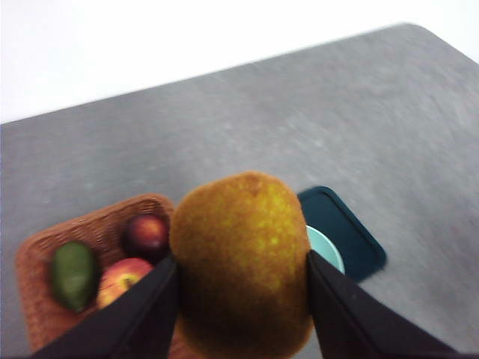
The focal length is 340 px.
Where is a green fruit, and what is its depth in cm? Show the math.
Pixel: (72, 272)
Opposite edges: (66, 308), (81, 243)
Size in pixels = √((81 − 66)² + (308 − 243)²) = 67 px
Physical size ≈ 7.5 cm
Distance from the camera = focal length × physical size / size in pixels = 340 × 7.5 / 67 = 38.1 cm
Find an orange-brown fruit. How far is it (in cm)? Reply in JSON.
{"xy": [241, 259], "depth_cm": 10.2}
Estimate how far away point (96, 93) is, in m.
0.652
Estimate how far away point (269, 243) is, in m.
0.105
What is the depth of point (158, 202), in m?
0.463
